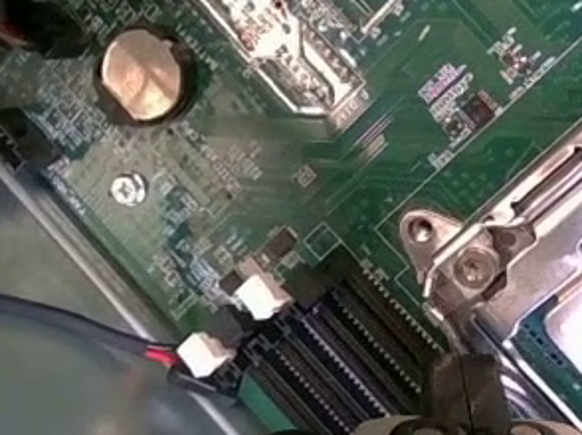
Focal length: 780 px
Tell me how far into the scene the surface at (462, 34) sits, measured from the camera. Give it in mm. About 150mm.
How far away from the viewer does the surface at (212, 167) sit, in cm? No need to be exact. About 18cm.
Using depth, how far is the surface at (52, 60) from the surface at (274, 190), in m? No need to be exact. About 0.06m.
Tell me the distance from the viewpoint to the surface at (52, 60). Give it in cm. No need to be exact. About 19cm.
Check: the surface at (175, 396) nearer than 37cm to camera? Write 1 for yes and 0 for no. 1
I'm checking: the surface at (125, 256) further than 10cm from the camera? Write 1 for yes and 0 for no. 1
